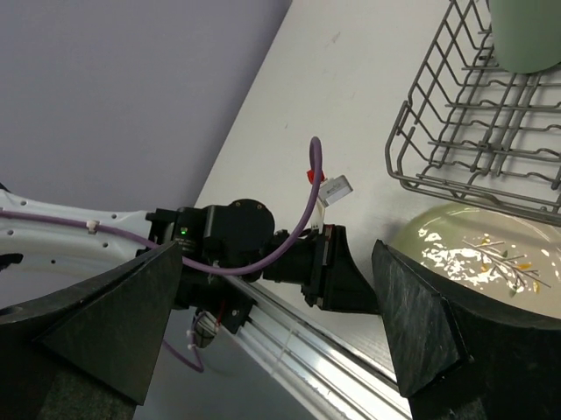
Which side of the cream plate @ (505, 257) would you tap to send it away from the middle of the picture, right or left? Left
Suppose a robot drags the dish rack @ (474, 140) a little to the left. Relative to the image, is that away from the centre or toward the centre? Toward the centre
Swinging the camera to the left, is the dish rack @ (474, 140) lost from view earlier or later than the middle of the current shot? Earlier
